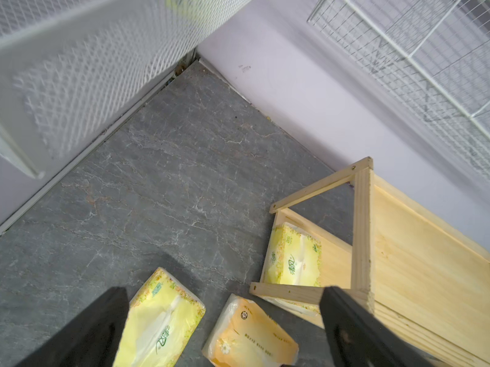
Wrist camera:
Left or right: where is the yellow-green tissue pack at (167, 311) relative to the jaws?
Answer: Left.
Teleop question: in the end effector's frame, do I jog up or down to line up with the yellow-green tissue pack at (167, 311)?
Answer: Down.
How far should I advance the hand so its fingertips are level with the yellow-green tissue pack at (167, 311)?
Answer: 11.9 cm.
